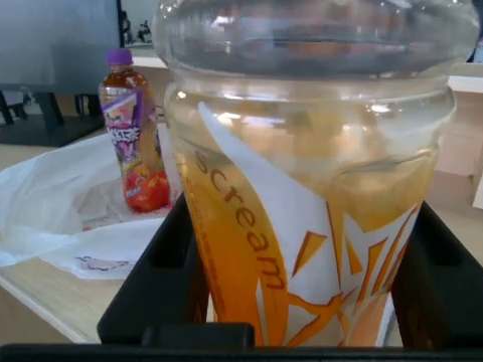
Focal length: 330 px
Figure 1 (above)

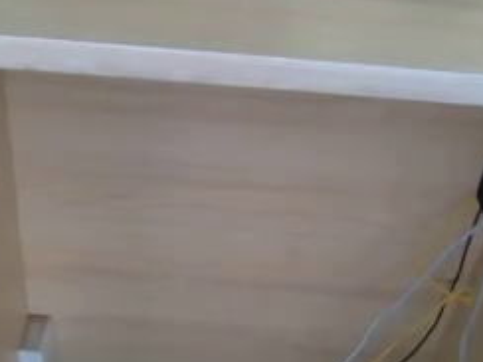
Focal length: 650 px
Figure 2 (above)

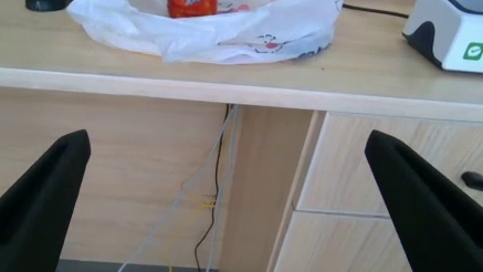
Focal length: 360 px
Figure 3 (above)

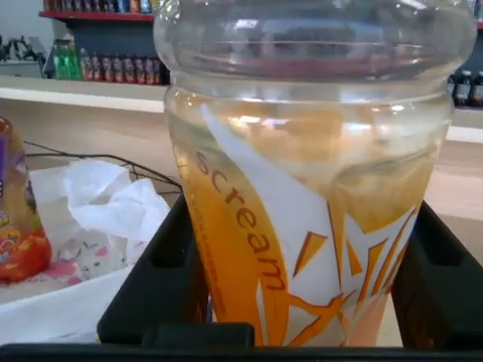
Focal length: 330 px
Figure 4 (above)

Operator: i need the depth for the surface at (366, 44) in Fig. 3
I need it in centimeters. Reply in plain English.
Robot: Around 44.1 cm.
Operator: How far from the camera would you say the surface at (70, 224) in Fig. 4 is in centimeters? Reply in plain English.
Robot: It's 46.9 cm away.
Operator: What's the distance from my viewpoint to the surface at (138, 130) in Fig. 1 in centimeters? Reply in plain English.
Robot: 43.0 cm.
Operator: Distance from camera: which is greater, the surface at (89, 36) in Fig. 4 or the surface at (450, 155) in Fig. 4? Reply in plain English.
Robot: The surface at (89, 36) in Fig. 4 is the more distant one.
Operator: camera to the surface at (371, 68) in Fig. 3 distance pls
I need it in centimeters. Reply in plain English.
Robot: The surface at (371, 68) in Fig. 3 sits about 39.0 cm away.
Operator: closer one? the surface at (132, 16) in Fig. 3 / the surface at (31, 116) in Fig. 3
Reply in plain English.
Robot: The surface at (132, 16) in Fig. 3, by the look of it.
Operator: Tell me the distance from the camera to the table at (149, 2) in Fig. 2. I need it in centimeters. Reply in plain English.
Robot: Looks like 40.0 cm.
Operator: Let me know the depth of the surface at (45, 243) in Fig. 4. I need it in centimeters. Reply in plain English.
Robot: I'd estimate 42.2 cm.
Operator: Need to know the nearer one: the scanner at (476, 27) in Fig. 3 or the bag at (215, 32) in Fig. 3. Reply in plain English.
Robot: The bag is closest.
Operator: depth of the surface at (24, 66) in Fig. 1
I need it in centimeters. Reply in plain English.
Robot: Somewhere near 80.3 cm.
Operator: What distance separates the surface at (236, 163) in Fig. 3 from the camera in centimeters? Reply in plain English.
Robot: It's 88.0 cm away.
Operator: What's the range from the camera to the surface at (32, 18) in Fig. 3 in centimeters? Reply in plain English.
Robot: Roughly 41.6 cm from the viewpoint.
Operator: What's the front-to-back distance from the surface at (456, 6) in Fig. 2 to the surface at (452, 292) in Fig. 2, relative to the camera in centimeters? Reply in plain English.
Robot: I'd say 63.4 cm.
